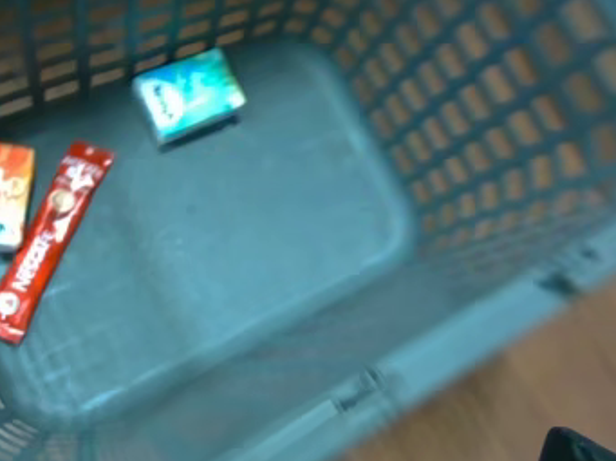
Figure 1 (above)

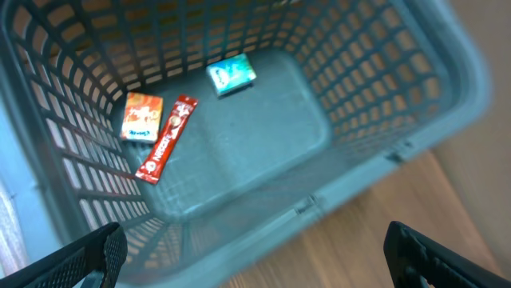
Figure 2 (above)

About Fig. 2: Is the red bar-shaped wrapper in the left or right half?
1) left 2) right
1
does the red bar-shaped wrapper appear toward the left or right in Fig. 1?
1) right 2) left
2
